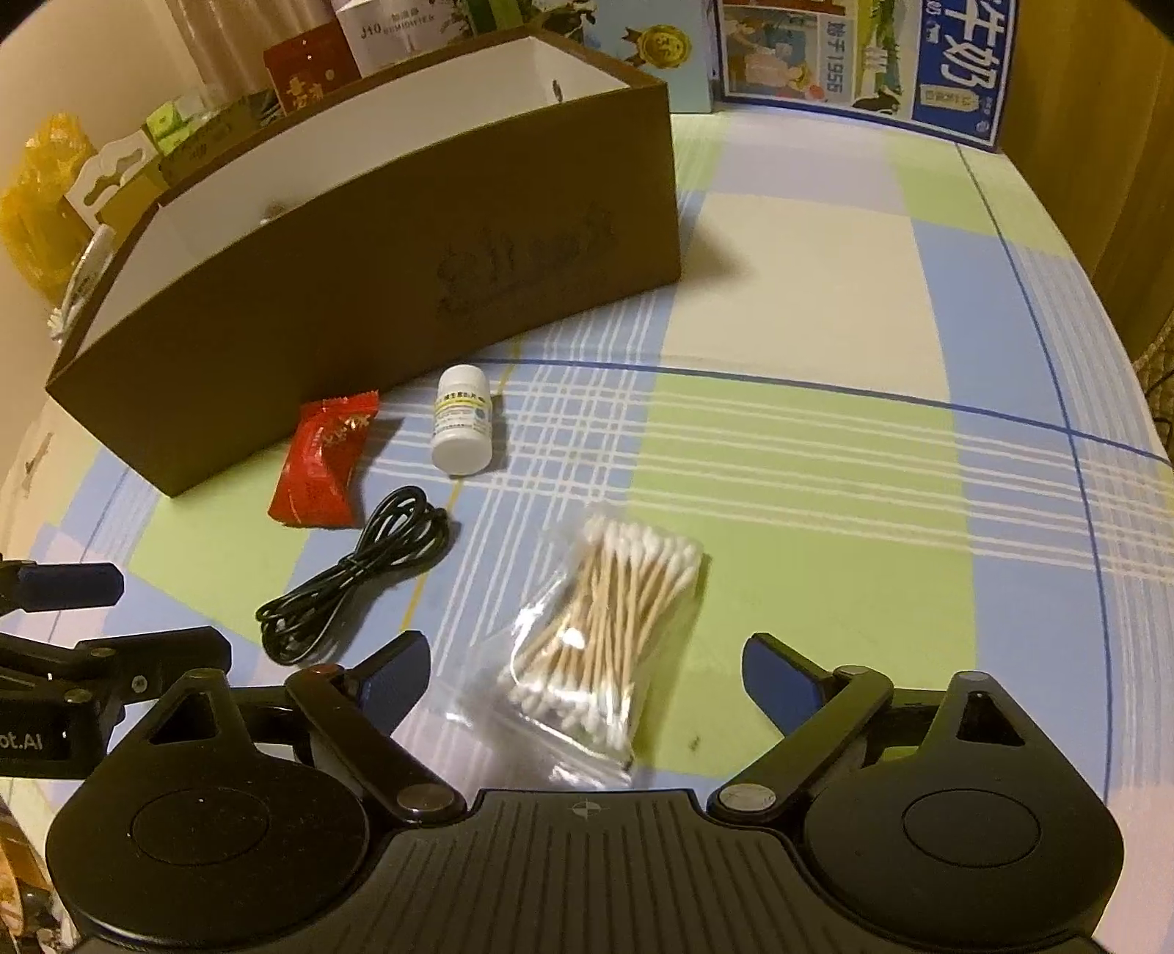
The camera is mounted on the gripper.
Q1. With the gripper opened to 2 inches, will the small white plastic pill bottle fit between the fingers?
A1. yes

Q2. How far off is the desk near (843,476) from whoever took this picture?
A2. around 8.3 inches

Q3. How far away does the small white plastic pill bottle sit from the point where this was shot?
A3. around 8.9 inches

